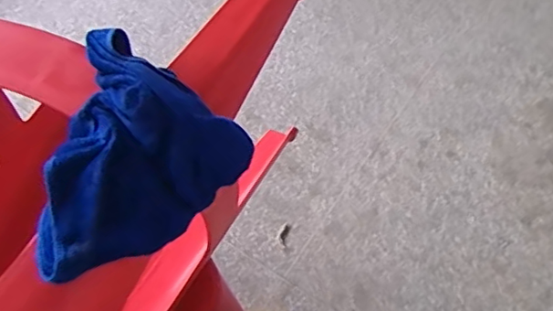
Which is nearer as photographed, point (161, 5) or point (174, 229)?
point (174, 229)

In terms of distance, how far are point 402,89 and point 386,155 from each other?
221mm

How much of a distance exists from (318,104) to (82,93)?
1.086m

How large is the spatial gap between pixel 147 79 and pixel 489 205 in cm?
112.4

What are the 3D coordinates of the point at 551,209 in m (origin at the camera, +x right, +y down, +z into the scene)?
(0.666, 0.131, 1.404)

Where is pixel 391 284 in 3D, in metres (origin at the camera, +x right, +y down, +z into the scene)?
(0.258, 0.291, 1.307)

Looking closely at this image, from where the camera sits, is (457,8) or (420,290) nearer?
(420,290)

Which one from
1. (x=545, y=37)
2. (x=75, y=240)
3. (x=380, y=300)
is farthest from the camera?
(x=545, y=37)

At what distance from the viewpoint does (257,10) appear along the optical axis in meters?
0.572

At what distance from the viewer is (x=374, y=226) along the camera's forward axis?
1393mm

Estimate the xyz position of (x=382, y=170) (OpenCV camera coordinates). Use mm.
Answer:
(270, 38, 1474)

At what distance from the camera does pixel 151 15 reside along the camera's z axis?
71.88 inches

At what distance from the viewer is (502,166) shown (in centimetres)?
146.6

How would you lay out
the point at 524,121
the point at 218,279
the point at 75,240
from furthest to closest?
1. the point at 524,121
2. the point at 218,279
3. the point at 75,240

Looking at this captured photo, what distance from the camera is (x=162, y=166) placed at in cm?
49.4

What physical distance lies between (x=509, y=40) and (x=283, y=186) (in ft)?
2.681

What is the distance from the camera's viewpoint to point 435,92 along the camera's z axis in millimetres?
1602

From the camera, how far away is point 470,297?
1296 mm

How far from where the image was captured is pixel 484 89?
1606 millimetres

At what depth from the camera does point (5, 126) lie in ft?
2.641

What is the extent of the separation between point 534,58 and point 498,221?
55.6cm

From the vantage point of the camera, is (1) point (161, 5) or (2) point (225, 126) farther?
(1) point (161, 5)

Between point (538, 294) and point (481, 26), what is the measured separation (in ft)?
2.682
